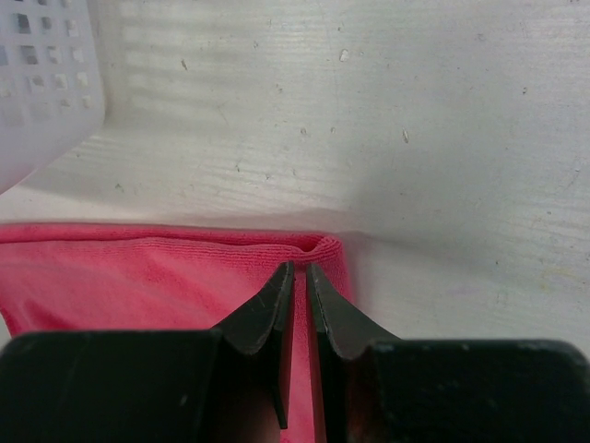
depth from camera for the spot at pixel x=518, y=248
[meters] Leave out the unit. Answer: 0.146
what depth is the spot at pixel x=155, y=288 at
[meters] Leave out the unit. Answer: 0.218
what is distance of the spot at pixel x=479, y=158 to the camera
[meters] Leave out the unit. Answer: 0.138
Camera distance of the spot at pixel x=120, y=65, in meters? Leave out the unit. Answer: 0.182
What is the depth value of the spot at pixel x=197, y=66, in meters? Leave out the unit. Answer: 0.167
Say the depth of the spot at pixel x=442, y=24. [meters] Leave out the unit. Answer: 0.126
